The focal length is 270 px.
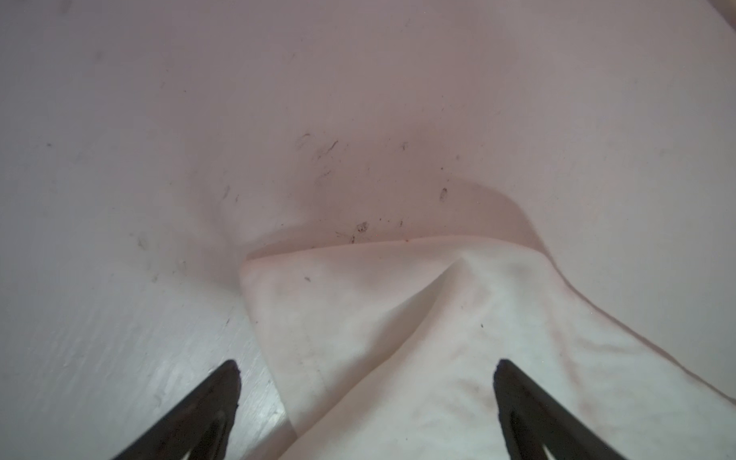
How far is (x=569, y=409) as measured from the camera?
160 mm

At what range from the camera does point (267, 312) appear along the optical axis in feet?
0.398

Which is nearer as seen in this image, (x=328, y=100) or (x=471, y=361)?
(x=328, y=100)

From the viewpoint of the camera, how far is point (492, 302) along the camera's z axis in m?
0.143

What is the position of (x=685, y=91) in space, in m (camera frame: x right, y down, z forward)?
(0.180, -0.074, 0.152)

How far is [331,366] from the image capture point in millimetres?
131

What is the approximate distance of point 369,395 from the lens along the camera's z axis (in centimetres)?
13.6

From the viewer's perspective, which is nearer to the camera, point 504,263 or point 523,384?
point 523,384

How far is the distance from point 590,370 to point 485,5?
194 mm

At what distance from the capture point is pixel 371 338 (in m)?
0.133

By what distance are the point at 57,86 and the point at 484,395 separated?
23.0cm

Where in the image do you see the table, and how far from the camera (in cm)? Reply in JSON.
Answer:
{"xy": [104, 342], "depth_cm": 11.2}

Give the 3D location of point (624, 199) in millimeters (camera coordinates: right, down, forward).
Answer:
(144, -16, 152)

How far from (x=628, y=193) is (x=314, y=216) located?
174 mm

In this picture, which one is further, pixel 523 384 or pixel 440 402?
pixel 440 402

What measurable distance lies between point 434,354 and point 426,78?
12.7 centimetres

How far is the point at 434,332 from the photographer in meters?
0.139

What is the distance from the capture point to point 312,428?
130 millimetres
